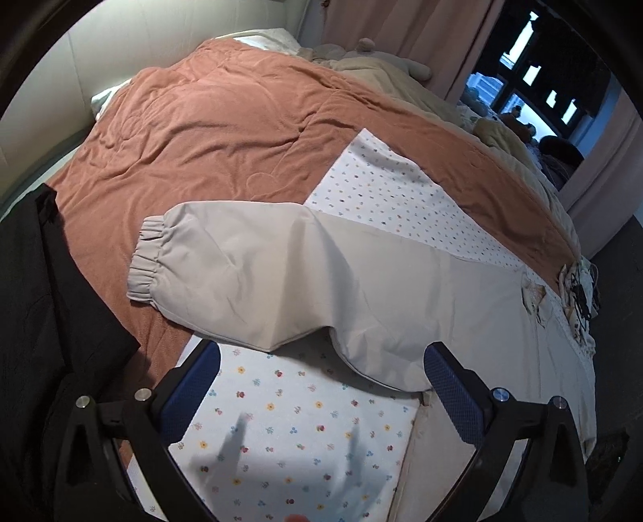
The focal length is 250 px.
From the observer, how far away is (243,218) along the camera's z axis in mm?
315

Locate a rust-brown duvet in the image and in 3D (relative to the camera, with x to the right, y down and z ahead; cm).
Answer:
(225, 133), at (-16.1, -24.4, 35.9)

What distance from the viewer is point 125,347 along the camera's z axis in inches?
5.69

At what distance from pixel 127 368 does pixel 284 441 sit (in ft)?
0.559

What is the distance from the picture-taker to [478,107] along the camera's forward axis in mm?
1055

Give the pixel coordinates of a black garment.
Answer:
(44,321)

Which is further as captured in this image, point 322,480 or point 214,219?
point 214,219

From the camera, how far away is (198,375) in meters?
0.086

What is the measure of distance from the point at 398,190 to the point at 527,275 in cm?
46.4

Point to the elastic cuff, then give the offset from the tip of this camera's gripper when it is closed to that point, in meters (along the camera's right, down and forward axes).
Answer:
(147, 261), offset (-0.192, -0.049, 0.100)

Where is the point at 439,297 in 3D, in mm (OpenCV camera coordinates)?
(196, 39, 367)

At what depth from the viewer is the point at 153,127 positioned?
0.316 m

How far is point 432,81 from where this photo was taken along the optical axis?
2.841ft

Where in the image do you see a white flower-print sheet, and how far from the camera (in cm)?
(302, 434), 20.6 cm

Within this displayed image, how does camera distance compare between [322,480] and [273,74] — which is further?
[273,74]

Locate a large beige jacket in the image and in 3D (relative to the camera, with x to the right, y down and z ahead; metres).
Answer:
(402, 289), at (0.123, 0.023, 0.348)

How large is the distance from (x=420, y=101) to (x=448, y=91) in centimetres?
47.1

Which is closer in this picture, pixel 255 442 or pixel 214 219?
pixel 255 442

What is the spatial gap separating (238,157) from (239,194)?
0.255 feet

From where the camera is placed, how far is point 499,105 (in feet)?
4.244

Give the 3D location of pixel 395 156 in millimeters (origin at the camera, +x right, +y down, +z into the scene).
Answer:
(164, -251, 472)

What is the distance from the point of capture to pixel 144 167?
317 mm
